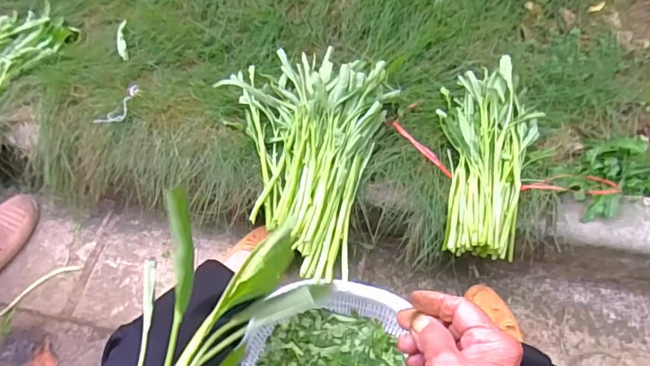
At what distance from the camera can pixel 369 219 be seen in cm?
79.9

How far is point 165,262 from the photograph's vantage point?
2.905 feet

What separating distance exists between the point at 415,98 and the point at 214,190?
41.5 cm

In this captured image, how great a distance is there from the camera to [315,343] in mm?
760

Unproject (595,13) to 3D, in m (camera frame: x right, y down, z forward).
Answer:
(0.656, -0.410, 1.156)

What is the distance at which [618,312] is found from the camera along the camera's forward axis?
0.84 meters

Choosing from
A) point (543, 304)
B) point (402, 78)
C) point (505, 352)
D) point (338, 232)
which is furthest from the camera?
point (402, 78)

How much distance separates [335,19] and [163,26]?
0.38 m

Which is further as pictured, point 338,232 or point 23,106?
point 23,106

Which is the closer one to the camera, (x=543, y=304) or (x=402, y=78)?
(x=543, y=304)

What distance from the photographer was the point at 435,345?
0.34 metres

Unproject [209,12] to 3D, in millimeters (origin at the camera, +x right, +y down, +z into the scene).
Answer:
(-260, -382, 1070)

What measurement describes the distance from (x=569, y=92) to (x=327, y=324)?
0.66 m

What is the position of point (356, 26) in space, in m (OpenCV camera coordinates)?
(0.071, -0.350, 1.067)

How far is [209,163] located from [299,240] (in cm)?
19.7

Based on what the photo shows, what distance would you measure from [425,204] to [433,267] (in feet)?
0.42

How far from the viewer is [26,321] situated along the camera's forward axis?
2.681ft

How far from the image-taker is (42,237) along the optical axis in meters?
0.90

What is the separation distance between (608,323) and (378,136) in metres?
0.52

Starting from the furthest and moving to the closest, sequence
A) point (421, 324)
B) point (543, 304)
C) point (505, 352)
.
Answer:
point (543, 304)
point (421, 324)
point (505, 352)

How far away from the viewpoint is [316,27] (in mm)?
1072

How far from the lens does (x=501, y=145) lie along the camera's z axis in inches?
30.95
